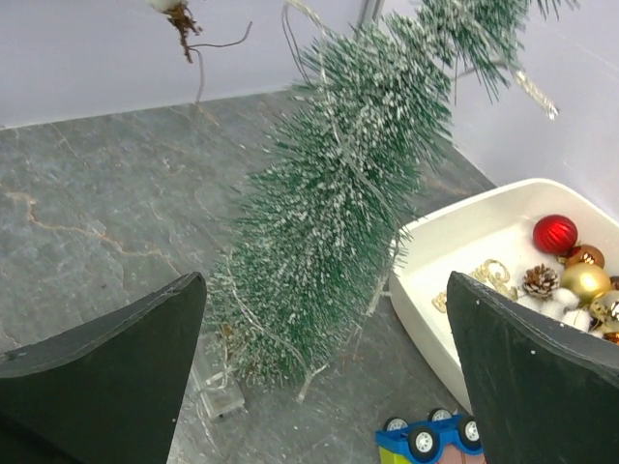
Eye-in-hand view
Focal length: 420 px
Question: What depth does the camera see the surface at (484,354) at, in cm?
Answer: It's roughly 11.2 centimeters from the lens.

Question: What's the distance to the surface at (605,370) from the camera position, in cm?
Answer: It's 6.4 centimeters away.

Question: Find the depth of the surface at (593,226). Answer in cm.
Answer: 56.1 centimeters or so.

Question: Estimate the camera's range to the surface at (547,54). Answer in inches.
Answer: Its depth is about 22.2 inches.

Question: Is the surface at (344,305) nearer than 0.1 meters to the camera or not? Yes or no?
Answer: no

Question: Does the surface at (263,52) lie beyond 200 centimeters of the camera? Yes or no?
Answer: no

